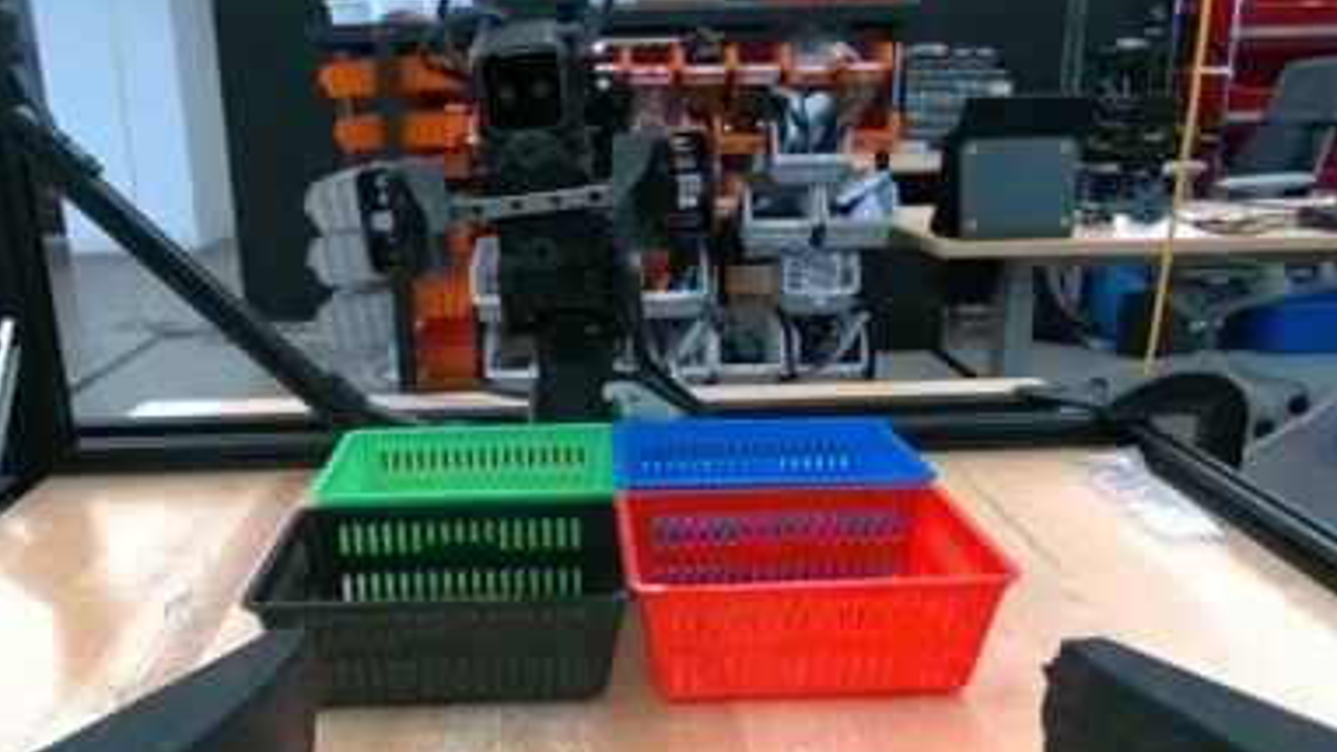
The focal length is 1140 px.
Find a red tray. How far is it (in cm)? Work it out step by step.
Position in the image: (817, 592)
Edge pixels: (640, 597), (1007, 588)
Apparent span = sqrt((1007 - 640)^2 + (597 - 588)^2) = 367 px
Actual span: about 14.0 cm
Depth = focal length * actual span / apparent span = 1140 * 14.0 / 367 = 43.5 cm
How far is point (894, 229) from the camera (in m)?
2.22
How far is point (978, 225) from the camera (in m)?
2.18
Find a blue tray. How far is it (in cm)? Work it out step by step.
Position in the image: (701, 452)
Edge pixels: (617, 454), (918, 454)
Apparent span = 918 - 617 = 301 px
Actual span: about 15.4 cm
Depth = focal length * actual span / apparent span = 1140 * 15.4 / 301 = 58.3 cm
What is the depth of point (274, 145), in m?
4.18
